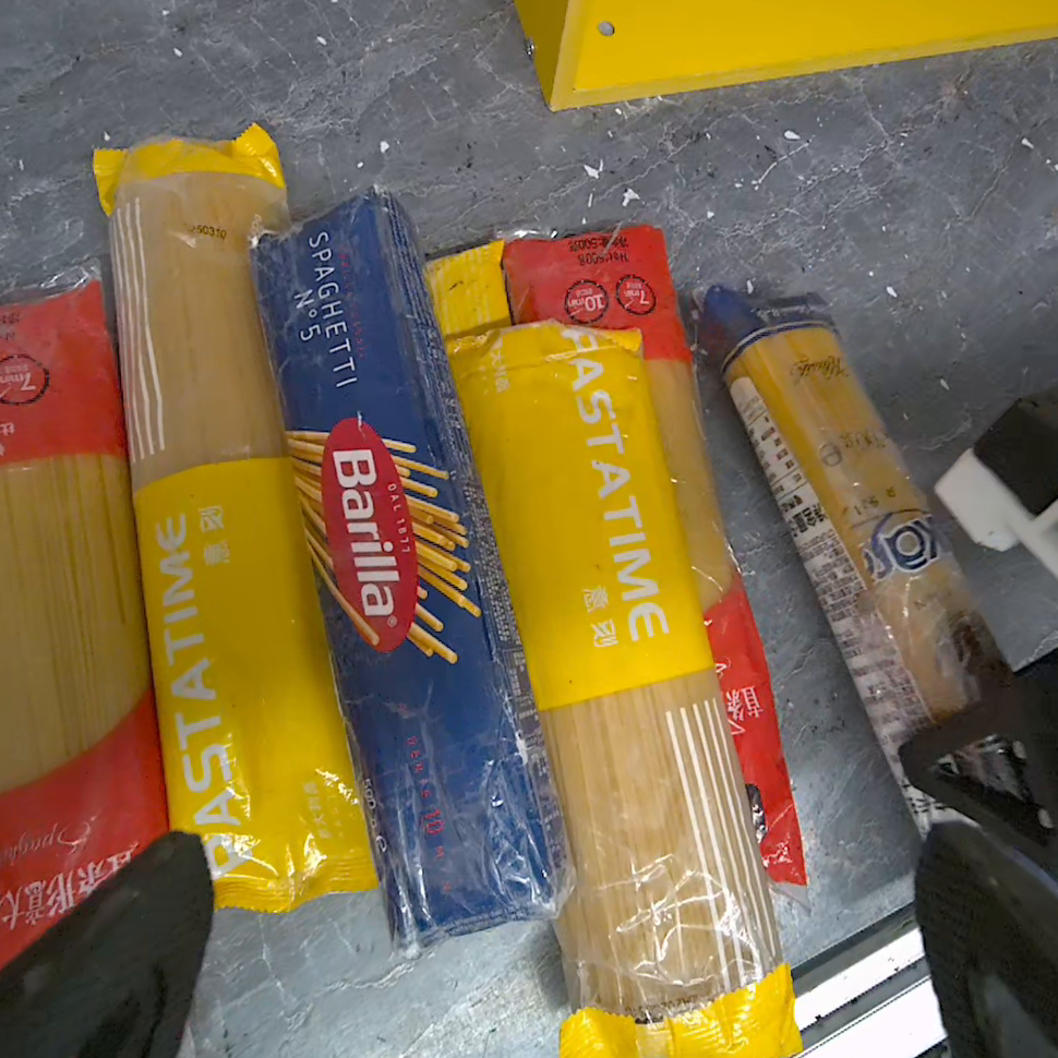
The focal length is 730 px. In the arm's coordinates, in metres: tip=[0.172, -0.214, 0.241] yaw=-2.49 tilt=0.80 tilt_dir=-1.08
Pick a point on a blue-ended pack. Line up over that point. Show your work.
Blue-ended pack: at (433, 684)
Where the gripper would land: (484, 790)
Gap right in the image ≈ -0.018 m
Gap up in the image ≈ 0.031 m
Image right, in the arm's axes = (cos(yaw), sin(yaw)) = (cos(-2.49), sin(-2.49)) = (-0.795, -0.606)
Image up, in the arm's axes = (-sin(yaw), cos(yaw)) = (0.606, -0.795)
Move = gap right × image right + gap up × image up = -0.018 × (-0.795, -0.606) + 0.031 × (0.606, -0.795) = (0.033, -0.014) m
New position = tip + move = (0.172, -0.214) + (0.033, -0.014) = (0.205, -0.228) m
Distance to move = √(0.033² + (-0.014)²) = 0.036 m
Already lined up (within 0.02 m)? 0.036 ≥ 0.02, so no
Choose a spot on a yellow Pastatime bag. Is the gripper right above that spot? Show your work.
Yellow Pastatime bag: at (557, 403)
Where the gripper would land: (484, 790)
Gap right in the image ≈ 0.029 m
Gap up in the image ≈ 0.138 m
Image right, in the arm's axes = (cos(yaw), sin(yaw)) = (cos(-2.49), sin(-2.49)) = (-0.795, -0.606)
Image up, in the arm's axes = (-sin(yaw), cos(yaw)) = (0.606, -0.795)
Move = gap right × image right + gap up × image up = 0.029 × (-0.795, -0.606) + 0.138 × (0.606, -0.795) = (0.061, -0.127) m
New position = tip + move = (0.172, -0.214) + (0.061, -0.127) = (0.233, -0.341) m
Distance to move = √(0.061² + (-0.127)²) = 0.141 m
Lined up (within 0.02 m)? 0.141 ≥ 0.02, so no
